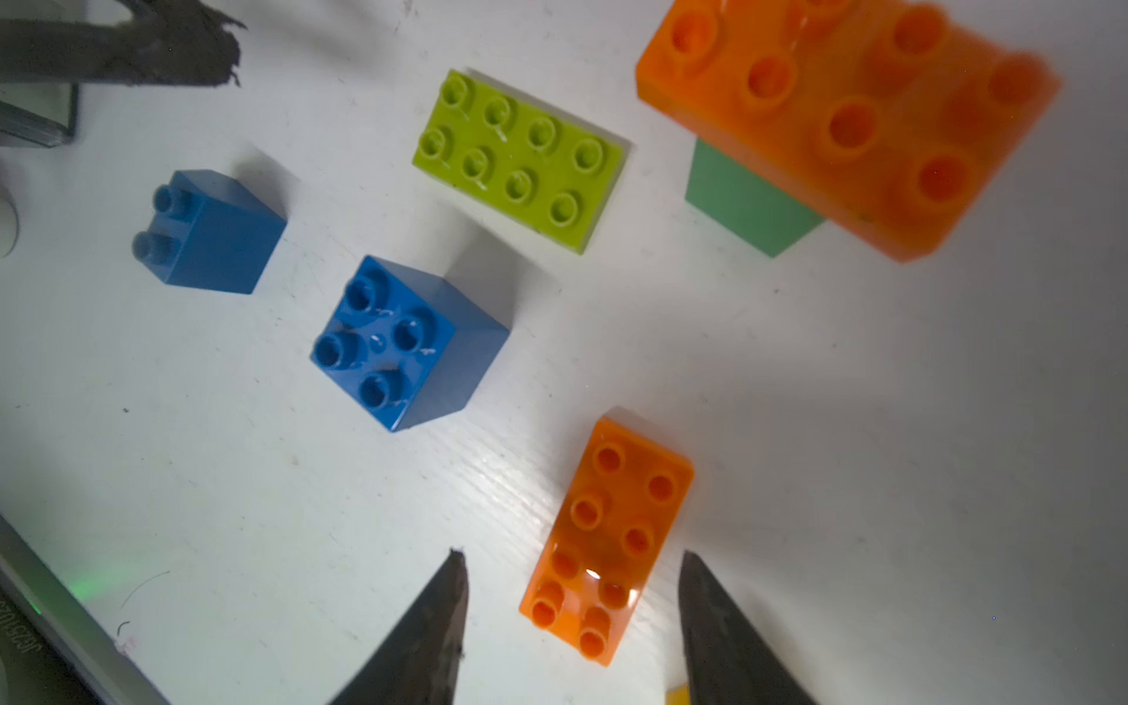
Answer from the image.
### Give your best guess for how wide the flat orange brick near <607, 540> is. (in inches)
1.2 in.

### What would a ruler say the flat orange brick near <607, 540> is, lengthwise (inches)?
2.5 in.

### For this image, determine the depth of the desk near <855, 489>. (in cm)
11.4 cm.

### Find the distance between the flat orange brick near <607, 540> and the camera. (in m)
0.117 m.

